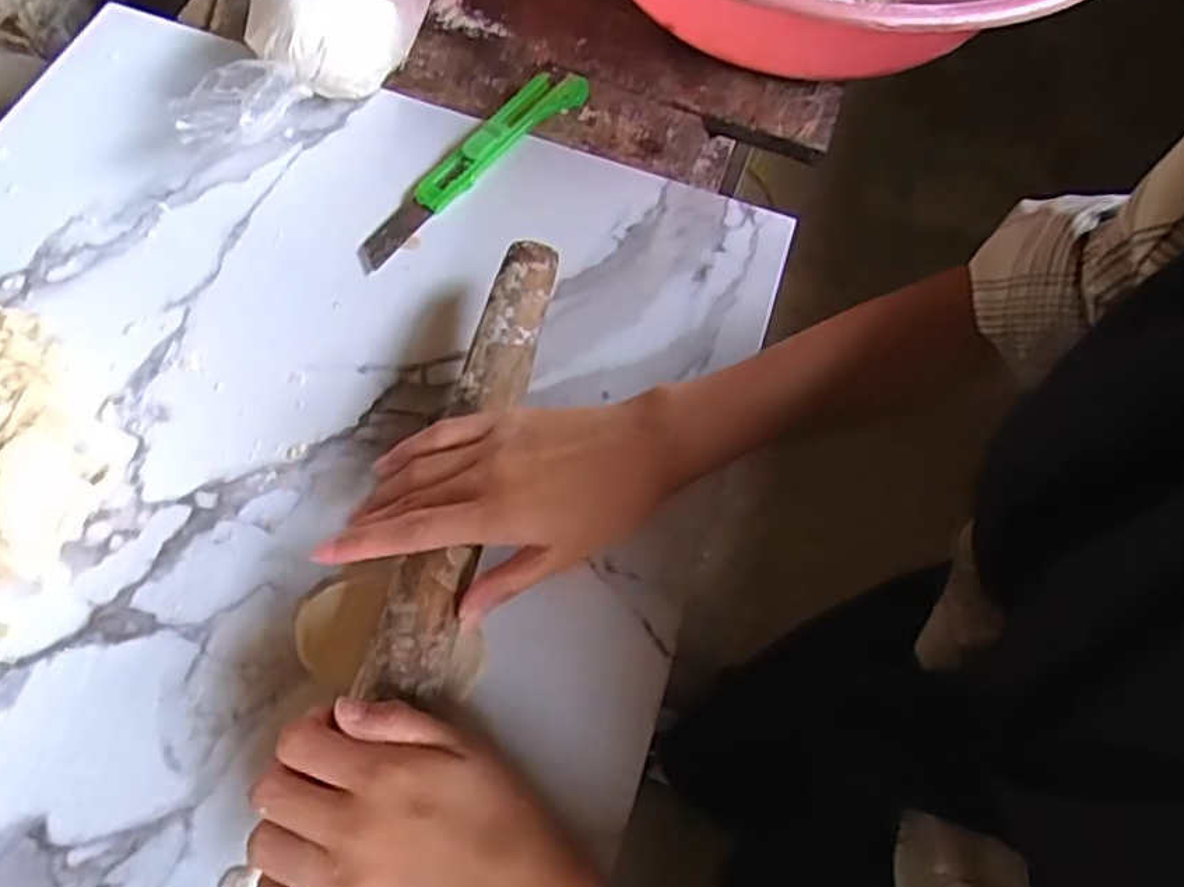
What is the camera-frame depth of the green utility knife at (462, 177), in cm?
51.4
